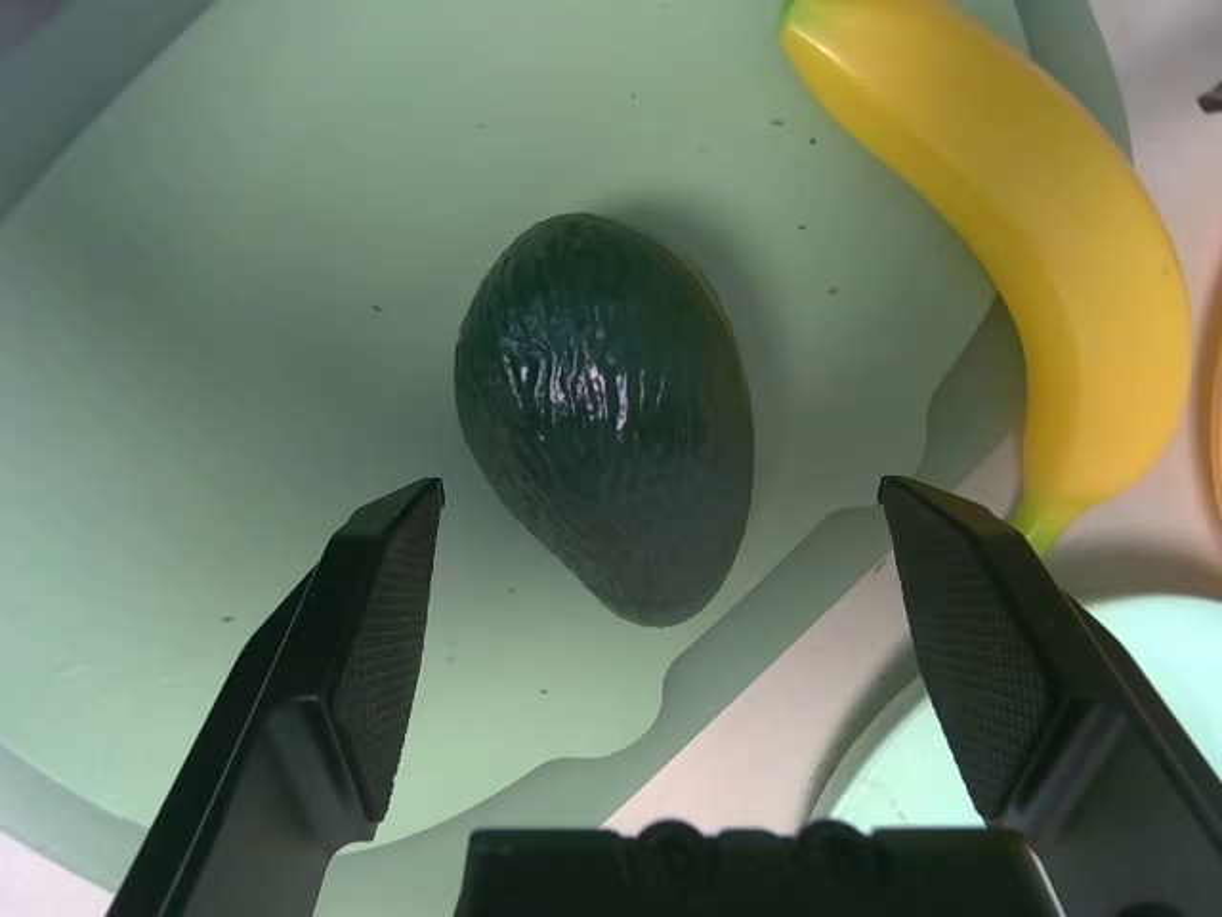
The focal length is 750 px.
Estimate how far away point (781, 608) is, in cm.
19.7
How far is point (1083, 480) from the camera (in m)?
0.19
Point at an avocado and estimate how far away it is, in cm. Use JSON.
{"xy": [606, 440], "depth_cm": 14.1}
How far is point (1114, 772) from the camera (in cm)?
7.4
